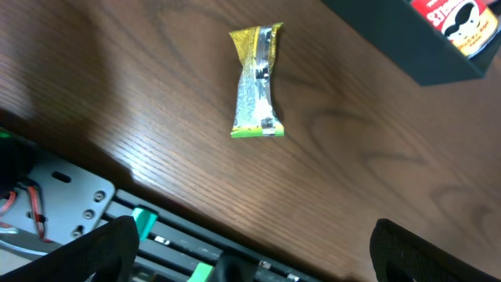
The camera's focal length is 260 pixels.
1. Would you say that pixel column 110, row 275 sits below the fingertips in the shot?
Yes
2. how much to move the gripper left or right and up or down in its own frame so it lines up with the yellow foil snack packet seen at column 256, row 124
0.4 cm to the right, 2.9 cm down
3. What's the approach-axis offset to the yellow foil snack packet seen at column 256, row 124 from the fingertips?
About 17.6 cm
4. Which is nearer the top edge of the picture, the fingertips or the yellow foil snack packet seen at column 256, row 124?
The yellow foil snack packet seen at column 256, row 124
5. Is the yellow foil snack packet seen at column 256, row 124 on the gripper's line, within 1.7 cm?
No
